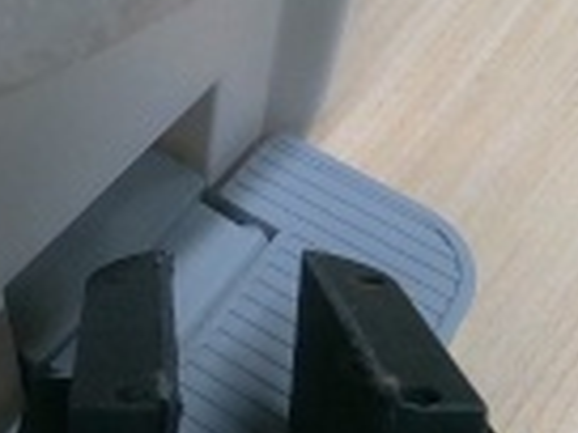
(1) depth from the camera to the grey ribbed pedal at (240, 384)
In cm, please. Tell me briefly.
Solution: Estimated at 10.1cm.
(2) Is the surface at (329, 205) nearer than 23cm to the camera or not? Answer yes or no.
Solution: Yes.
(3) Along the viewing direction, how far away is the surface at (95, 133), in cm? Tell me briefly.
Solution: Looks like 8.3cm.
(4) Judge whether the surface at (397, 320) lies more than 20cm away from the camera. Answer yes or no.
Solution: No.
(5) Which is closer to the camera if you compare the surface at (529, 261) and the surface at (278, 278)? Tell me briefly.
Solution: Should be the surface at (278, 278).
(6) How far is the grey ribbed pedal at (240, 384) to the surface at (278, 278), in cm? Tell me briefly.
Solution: Around 1.7cm, point to point.
